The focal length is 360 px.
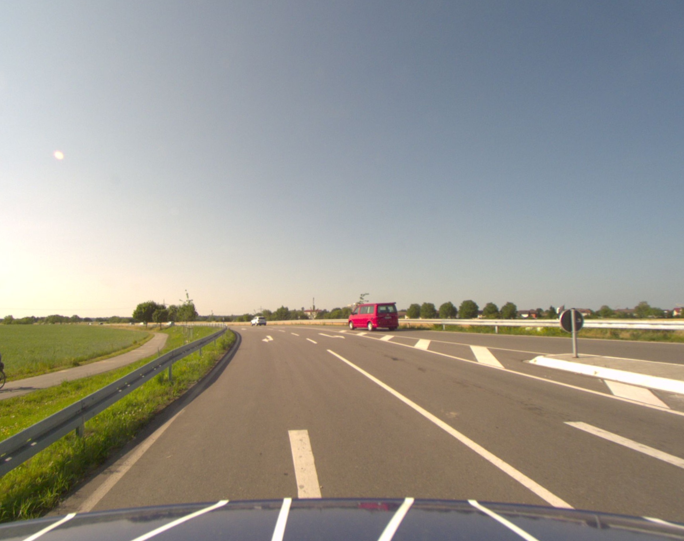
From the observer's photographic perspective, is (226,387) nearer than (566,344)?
Yes

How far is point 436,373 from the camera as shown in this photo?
9372 millimetres

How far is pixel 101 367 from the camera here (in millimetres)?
19812

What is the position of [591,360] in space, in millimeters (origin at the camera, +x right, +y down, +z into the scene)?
(6875, 2572, 11039)

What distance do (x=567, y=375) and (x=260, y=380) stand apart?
7213mm

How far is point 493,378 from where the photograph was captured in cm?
861

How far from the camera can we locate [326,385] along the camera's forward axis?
788cm

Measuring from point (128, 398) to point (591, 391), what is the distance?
27.3ft

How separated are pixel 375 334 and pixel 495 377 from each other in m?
14.7

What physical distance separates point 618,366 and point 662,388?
2.23 metres

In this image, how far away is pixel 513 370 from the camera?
9588 millimetres

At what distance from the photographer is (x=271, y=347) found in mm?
16148

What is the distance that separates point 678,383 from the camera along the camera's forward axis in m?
7.37

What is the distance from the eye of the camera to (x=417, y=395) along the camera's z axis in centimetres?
703

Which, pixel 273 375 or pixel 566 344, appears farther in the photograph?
pixel 566 344

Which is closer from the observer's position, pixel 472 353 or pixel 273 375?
pixel 273 375

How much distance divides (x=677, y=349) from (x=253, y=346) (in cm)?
1548

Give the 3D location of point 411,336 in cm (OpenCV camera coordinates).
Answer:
(379, 376, 2088)

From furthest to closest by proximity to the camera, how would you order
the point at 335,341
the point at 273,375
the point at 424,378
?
the point at 335,341 > the point at 273,375 > the point at 424,378

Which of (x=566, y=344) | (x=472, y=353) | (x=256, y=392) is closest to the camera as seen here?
(x=256, y=392)

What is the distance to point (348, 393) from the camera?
7.21 m

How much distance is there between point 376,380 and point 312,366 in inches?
109

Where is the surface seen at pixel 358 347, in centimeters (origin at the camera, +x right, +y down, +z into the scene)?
(62, 333, 1551)
